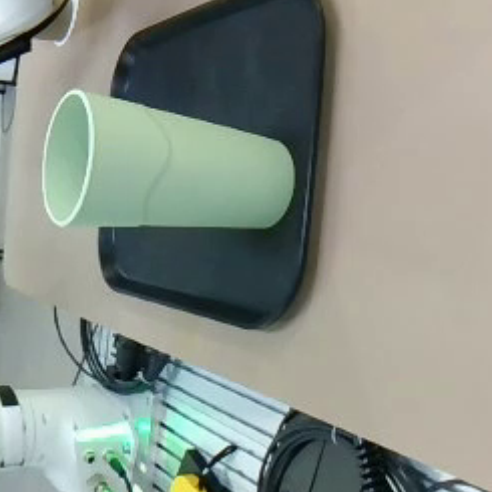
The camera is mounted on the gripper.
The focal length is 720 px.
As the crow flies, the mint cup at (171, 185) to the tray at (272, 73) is 14.5 cm.
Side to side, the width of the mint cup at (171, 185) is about 7.5 cm.
